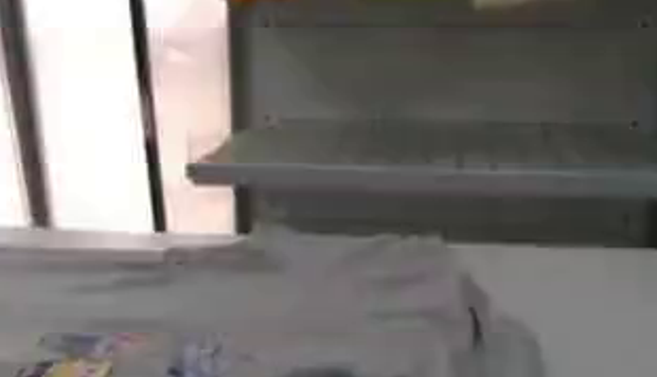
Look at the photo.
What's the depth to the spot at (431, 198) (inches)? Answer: 61.1 in
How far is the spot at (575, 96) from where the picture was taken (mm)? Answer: 1471 mm
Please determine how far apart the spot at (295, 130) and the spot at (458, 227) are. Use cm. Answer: 42.0 cm
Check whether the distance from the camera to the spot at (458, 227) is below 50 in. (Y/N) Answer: N
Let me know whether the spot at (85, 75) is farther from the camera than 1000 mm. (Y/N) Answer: Y
